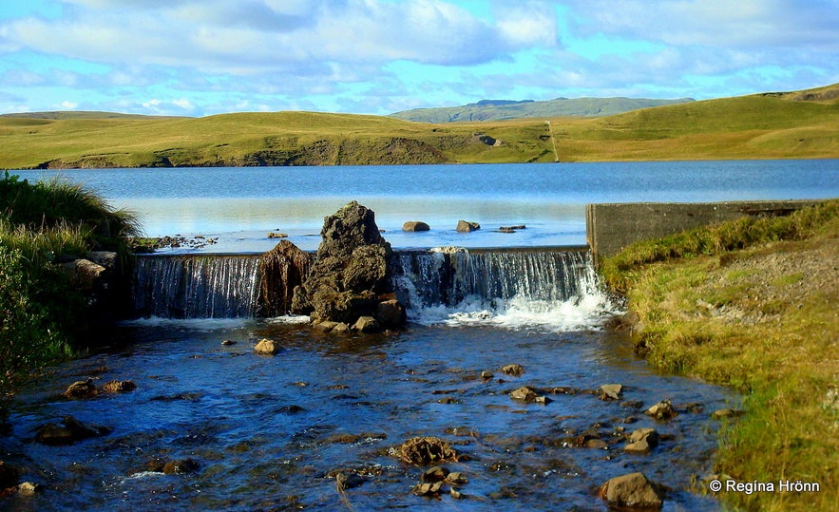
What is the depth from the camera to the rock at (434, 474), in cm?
1078.9
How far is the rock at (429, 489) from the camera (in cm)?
1030.5
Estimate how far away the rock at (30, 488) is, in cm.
1062.5
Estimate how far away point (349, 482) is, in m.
10.727
